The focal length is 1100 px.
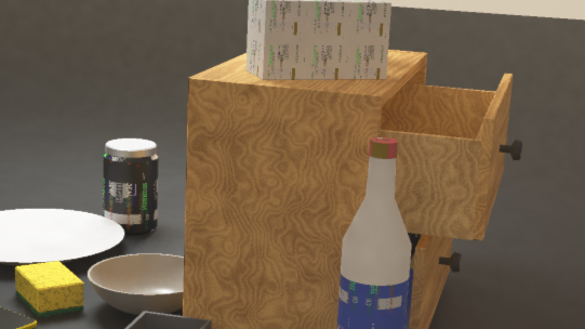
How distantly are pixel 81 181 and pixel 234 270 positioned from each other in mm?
851

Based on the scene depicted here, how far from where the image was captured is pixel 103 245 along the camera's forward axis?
66.75 inches

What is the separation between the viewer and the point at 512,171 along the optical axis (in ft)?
7.69

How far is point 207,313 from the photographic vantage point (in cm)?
134.4

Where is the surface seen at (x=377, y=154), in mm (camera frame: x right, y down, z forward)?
(91, -11, 1165)

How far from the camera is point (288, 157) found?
127.4 centimetres

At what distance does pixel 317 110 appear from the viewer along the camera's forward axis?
1.25 meters

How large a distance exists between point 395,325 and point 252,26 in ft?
1.32

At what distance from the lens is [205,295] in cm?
133.9

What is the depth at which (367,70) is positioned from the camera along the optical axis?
1.34 m

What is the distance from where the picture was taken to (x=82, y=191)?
2036 millimetres

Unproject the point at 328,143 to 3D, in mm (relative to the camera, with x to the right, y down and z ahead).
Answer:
(41, -24, 1258)

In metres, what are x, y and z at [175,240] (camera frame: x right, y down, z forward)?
(-0.187, 0.123, 1.775)

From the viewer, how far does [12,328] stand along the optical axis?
54.31 inches

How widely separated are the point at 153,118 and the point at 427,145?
1.53m
